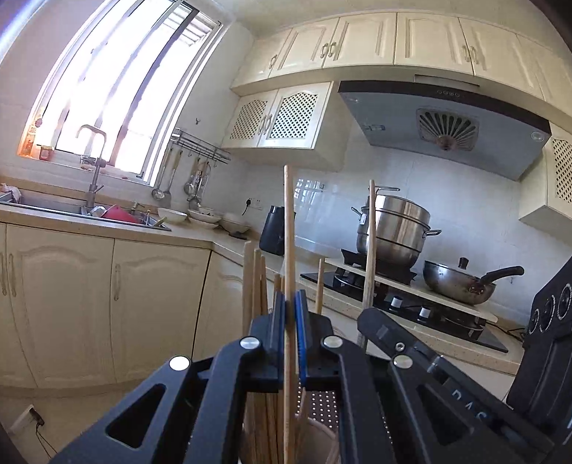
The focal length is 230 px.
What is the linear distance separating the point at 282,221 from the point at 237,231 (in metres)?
0.51

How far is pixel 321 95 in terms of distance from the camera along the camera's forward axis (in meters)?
1.07

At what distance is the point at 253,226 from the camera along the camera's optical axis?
1.67 m

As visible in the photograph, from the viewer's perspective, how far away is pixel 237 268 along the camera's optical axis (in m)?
0.87

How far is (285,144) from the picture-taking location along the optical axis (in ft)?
3.83

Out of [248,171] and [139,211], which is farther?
[248,171]

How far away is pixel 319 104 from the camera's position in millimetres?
1063

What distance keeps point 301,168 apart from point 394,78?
0.85 meters

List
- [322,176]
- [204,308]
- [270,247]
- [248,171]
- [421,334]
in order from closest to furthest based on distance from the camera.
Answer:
[421,334], [204,308], [270,247], [322,176], [248,171]

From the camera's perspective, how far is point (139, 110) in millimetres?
1048

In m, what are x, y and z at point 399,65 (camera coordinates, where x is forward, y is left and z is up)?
(0.716, -0.503, 0.757)

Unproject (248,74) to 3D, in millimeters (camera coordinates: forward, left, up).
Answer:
(1306, 263, 1117)

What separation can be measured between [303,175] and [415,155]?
729 mm

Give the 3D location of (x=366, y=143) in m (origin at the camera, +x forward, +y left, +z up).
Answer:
(1.231, -0.479, 0.535)

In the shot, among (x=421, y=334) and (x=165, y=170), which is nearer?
(x=421, y=334)

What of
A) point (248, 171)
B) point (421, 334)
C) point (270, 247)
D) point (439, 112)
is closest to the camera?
point (421, 334)

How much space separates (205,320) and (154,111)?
51.26 inches

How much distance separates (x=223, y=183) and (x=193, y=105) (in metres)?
0.62

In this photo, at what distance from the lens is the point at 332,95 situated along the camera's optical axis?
1.05 m

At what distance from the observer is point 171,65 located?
3.557ft

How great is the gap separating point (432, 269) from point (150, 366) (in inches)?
49.45

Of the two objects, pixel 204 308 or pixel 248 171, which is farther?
pixel 248 171

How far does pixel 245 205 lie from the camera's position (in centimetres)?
173.9
